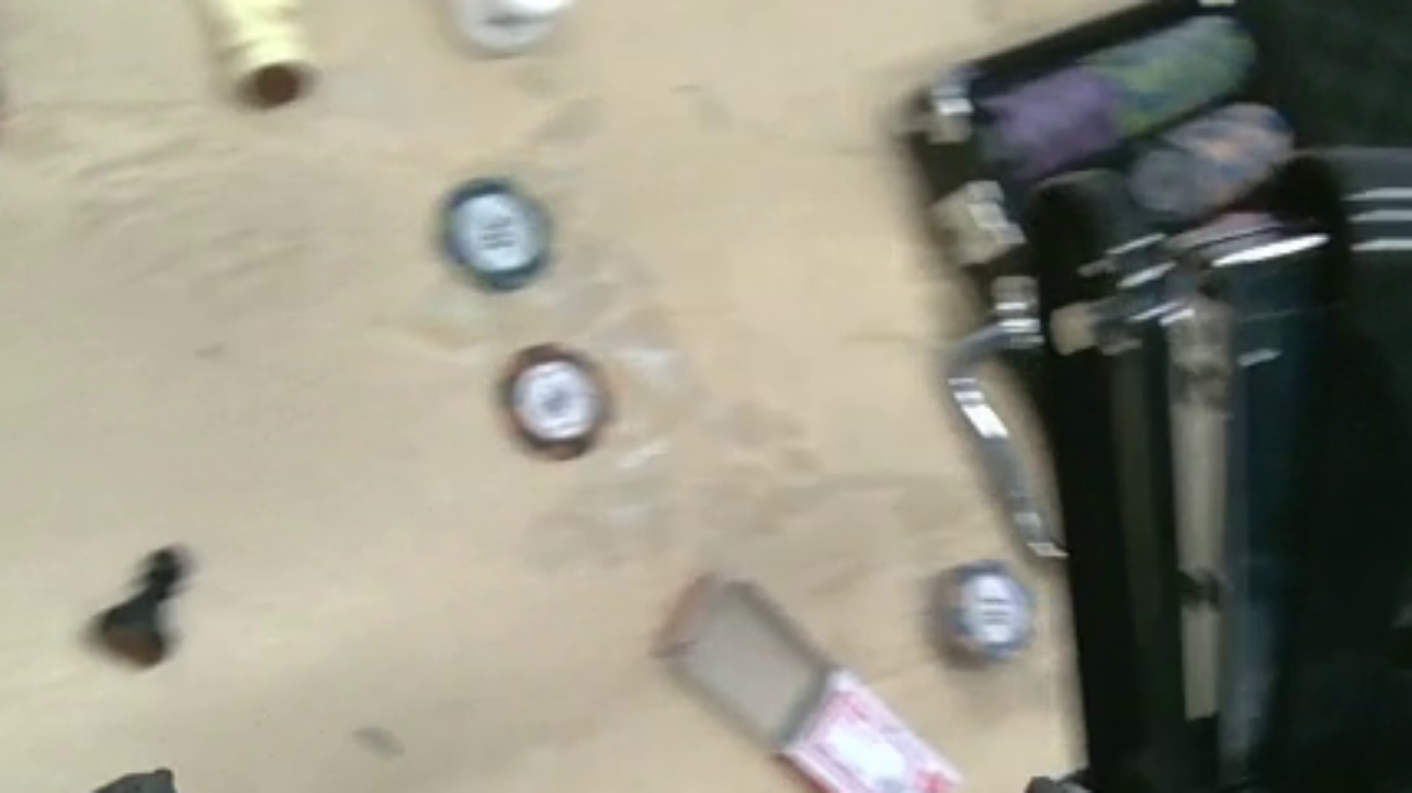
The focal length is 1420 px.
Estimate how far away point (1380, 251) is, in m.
0.190
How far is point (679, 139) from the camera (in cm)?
52.5
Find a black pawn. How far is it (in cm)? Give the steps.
Pixel: (136, 623)
Edge pixels: (116, 654), (190, 569)
Span in pixels = √((190 − 116)² + (654 − 569)²) = 113 px
Actual span ≈ 3.3 cm
Distance = focal length × actual span ÷ span in pixels = 1420 × 3.3 ÷ 113 = 41.5 cm
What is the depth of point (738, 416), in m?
0.517
